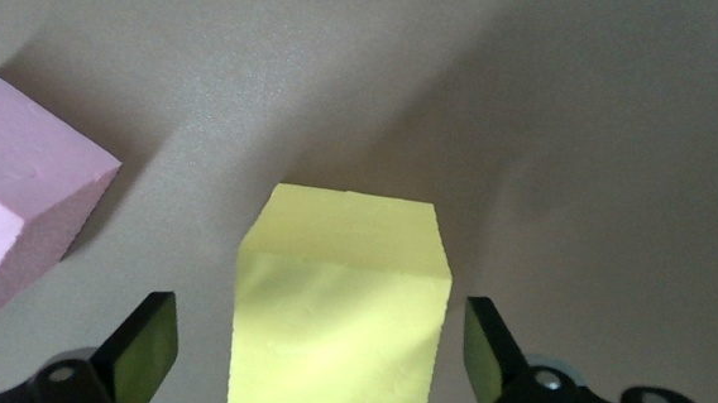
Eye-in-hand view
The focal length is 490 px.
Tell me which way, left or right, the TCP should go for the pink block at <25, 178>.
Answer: It's left for the pink block at <25, 178>.
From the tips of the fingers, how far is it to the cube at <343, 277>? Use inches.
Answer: roughly 1.3 inches
